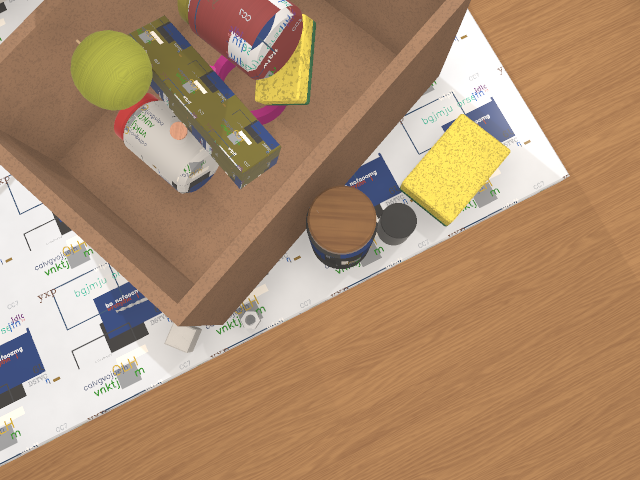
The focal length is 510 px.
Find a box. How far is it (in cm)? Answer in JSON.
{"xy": [206, 104], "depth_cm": 50.5}
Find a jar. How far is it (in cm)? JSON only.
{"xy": [341, 226], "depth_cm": 46.9}
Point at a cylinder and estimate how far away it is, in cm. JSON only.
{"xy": [396, 223], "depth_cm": 54.6}
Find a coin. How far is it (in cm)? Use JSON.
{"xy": [178, 131], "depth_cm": 54.6}
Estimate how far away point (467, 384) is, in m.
1.297
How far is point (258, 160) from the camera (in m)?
0.499
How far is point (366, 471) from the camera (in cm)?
127.2
